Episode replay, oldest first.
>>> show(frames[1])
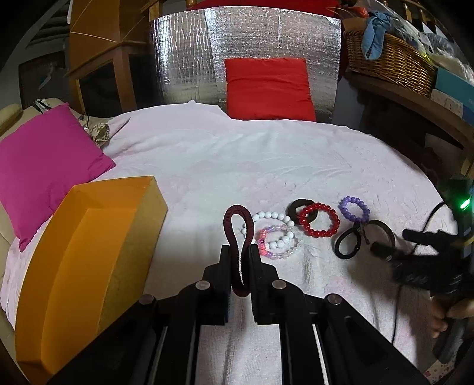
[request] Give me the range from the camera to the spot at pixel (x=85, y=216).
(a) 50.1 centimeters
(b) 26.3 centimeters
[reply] b
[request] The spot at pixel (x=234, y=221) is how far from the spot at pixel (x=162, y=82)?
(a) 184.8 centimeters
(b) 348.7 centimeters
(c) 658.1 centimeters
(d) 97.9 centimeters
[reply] d
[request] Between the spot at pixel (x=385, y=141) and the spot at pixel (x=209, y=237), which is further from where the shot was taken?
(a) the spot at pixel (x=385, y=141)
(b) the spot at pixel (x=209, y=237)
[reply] a
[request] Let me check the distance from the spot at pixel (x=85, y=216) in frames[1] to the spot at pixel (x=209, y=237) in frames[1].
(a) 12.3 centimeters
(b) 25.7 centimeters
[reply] b
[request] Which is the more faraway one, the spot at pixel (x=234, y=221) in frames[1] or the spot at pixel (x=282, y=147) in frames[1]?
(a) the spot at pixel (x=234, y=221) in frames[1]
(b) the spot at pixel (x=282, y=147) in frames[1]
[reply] b
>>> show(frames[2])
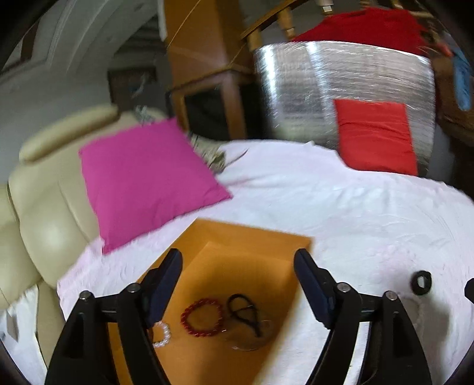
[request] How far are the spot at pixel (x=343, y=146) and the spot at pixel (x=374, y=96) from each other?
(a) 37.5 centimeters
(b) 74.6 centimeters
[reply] a
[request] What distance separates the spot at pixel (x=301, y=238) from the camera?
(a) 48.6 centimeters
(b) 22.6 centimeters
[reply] b
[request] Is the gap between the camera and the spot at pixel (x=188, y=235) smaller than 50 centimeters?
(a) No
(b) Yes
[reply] b
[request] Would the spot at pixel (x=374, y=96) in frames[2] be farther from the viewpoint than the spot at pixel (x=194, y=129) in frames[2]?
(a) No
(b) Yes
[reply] a
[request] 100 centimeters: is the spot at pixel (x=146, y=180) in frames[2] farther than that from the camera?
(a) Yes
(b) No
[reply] b
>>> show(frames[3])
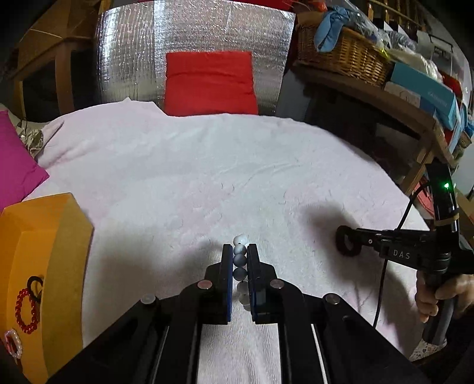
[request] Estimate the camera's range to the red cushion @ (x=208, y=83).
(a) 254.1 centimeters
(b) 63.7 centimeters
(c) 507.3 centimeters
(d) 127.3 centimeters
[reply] b
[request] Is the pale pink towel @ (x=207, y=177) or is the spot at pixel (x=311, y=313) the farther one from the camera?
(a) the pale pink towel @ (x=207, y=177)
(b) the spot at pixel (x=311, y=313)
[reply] a
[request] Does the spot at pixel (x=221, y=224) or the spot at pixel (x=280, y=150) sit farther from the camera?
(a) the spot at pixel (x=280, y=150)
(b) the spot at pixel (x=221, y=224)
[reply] a
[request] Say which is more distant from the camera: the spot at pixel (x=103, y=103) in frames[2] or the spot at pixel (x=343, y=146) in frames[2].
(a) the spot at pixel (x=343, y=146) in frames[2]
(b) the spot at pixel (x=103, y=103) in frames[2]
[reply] b
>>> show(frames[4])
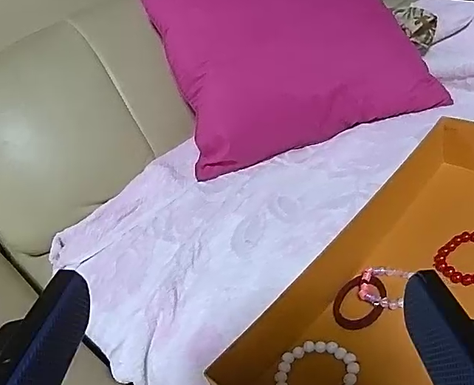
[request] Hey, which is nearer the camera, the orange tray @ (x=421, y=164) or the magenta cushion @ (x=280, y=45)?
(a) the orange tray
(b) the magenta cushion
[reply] a
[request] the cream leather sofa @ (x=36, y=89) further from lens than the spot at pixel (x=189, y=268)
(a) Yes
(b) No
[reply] a
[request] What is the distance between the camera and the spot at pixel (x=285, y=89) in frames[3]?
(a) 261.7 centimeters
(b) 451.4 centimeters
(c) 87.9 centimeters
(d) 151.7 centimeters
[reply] c
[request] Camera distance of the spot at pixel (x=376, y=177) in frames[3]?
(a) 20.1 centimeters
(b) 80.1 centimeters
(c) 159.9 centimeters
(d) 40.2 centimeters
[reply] d
